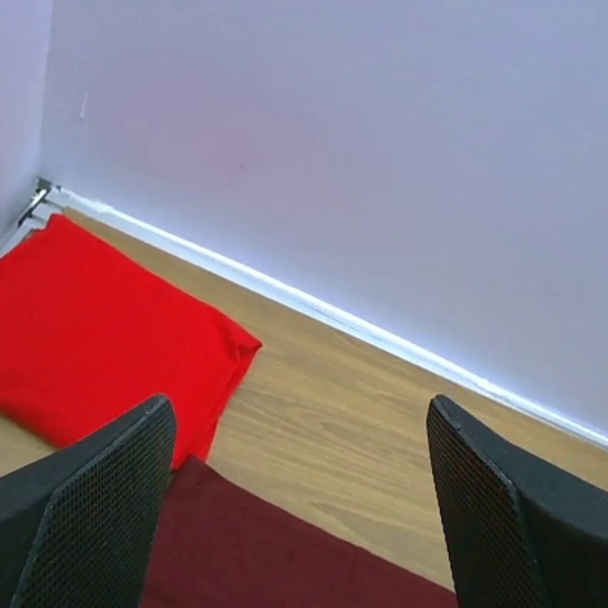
The approach depth from the fingertips to the maroon cloth near (260, 599) is about 7.0cm.
Measured against the claw, the maroon cloth near (260, 599) lies left.
